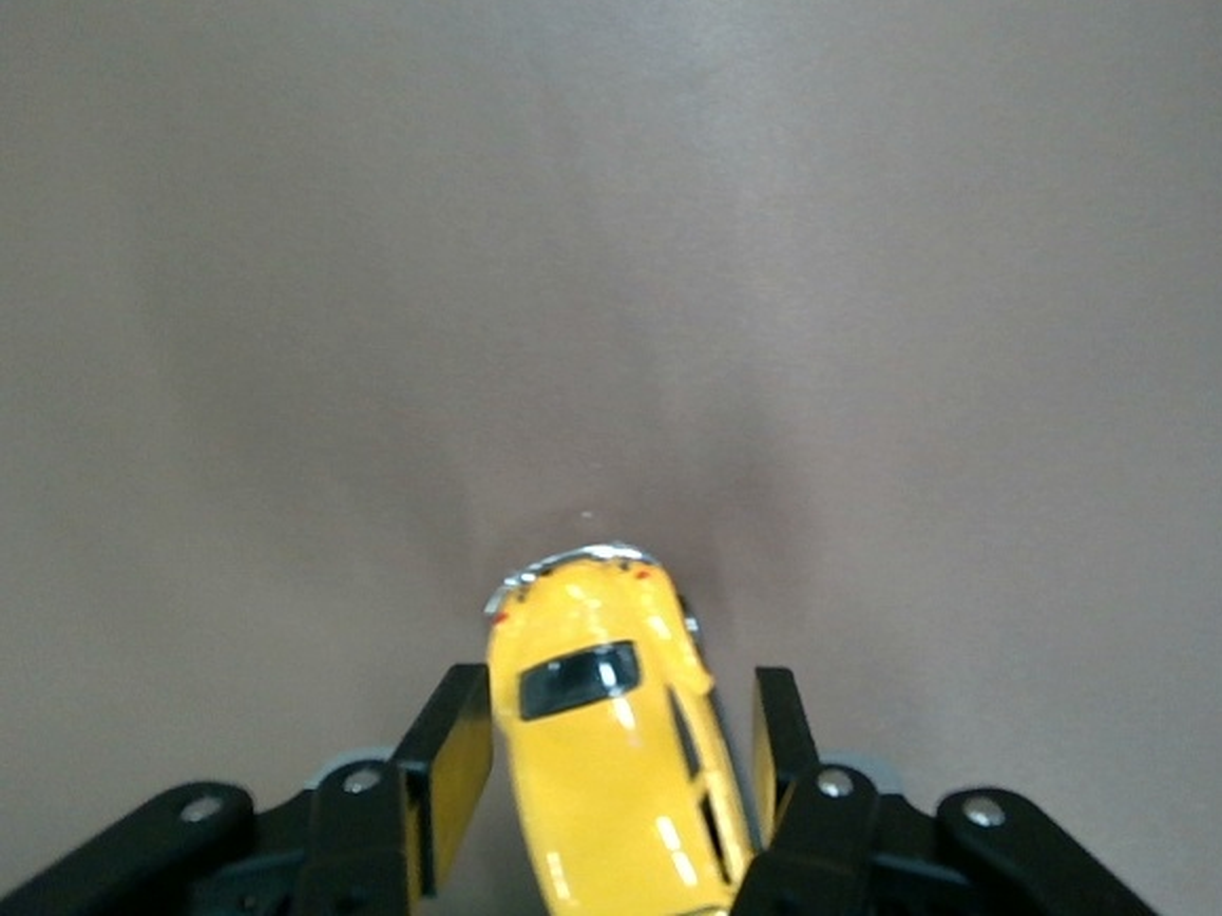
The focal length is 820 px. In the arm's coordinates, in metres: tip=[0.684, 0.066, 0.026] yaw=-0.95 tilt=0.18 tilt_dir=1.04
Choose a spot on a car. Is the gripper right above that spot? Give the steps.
Car: pixel (625, 788)
Spot straight below the gripper: (626, 710)
Gap right in the picture ~ 0.002 m
Gap up in the picture ~ -0.010 m
Picture right, in the arm's axes = (cos(yaw), sin(yaw)) = (cos(-0.95), sin(-0.95)) = (0.582, -0.813)
Picture up, in the arm's axes = (-sin(yaw), cos(yaw)) = (0.813, 0.582)
Move = gap right * picture right + gap up * picture up = 0.002 * (0.582, -0.813) + (-0.010) * (0.813, 0.582) = (-0.007, -0.007) m
Goal = tip + move = (0.684, 0.066) + (-0.007, -0.007) = (0.677, 0.059) m
Distance to move = sqrt((-0.007)**2 + (-0.007)**2) = 0.010 m
Lined up (within 0.02 m)? 0.010 < 0.02, so yes
